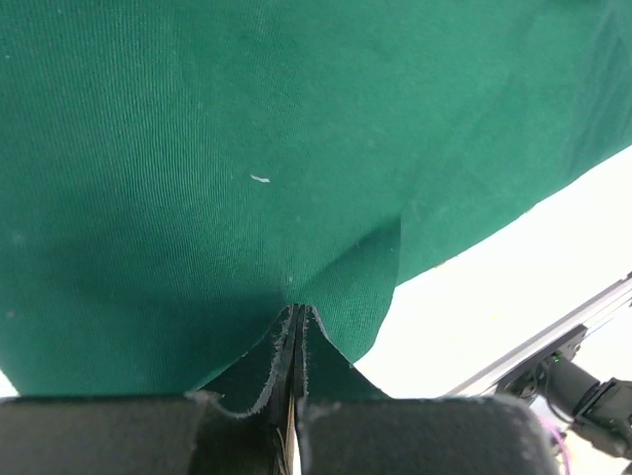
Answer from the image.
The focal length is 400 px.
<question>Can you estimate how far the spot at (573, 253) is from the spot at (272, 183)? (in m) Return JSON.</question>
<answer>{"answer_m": 0.423}</answer>
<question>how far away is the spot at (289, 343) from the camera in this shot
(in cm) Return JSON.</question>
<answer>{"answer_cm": 10.4}</answer>
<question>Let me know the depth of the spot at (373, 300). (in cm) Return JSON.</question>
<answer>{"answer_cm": 18.9}</answer>
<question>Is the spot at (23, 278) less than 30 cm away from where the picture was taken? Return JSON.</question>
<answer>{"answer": true}</answer>
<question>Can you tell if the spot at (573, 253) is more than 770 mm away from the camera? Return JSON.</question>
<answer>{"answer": false}</answer>
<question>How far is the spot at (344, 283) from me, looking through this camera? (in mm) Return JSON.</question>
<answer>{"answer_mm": 182}</answer>
